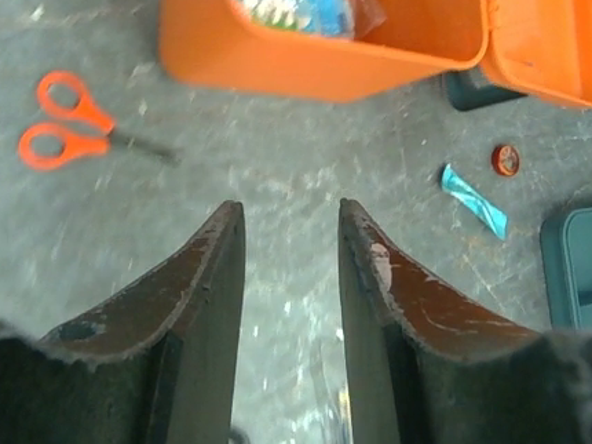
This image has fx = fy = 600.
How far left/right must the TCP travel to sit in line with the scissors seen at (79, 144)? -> Left 12.1 cm
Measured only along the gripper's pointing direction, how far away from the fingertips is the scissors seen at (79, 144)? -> 13.2 cm
